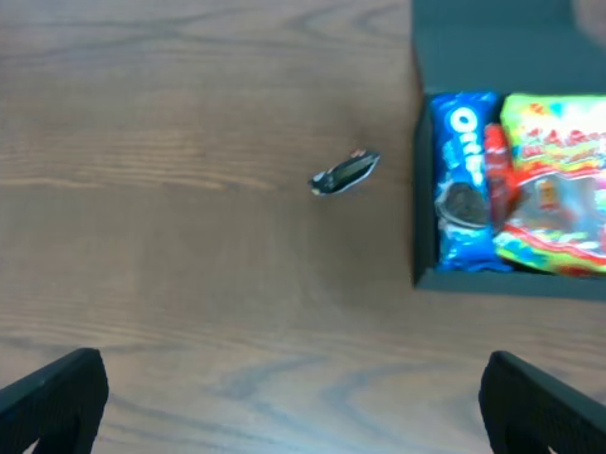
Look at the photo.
Exercise: find the lateral displacement from the fingertips to the Oreo packet at pixel [467, 109]. (in centimetres) Roughly is fine.
Looks like 16 cm to the right.
What distance along the pointing axis separates the jaws from the Oreo packet at pixel [467, 109] (centimetres)? Roughly is fine.
31 cm or so.
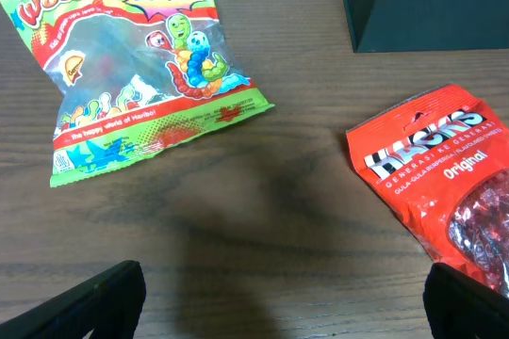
Exercise: find the lateral displacement from the fingertips to the packet at pixel [440, 160]. (in centimetres) Roughly is fine.
Looks like 10 cm to the right.
What distance along the pointing axis separates the jaws from the packet at pixel [440, 160] (centimetres)? Roughly is fine.
10 cm or so.
